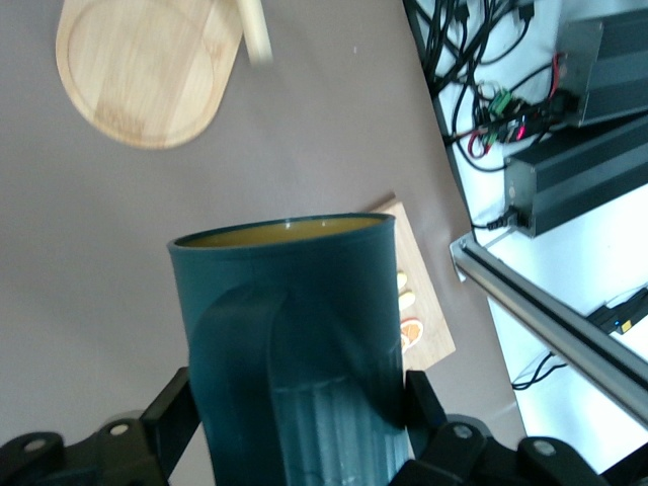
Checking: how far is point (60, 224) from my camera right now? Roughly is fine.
39 cm
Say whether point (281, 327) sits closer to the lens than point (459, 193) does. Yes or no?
yes
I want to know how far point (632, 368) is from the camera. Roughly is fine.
37 cm
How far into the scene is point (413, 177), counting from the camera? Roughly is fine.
51 cm
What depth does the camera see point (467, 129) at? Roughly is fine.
51 cm
